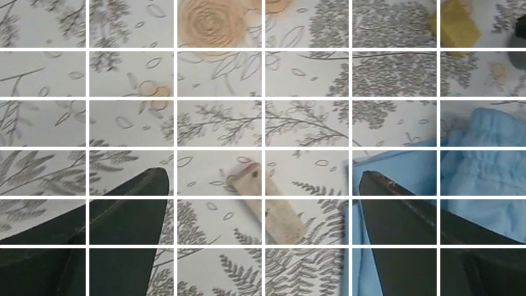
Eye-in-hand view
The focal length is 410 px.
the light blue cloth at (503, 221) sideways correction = Right by 145 mm.
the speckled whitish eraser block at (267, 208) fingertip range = 94 mm.
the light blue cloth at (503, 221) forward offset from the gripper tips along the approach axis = 33 mm.
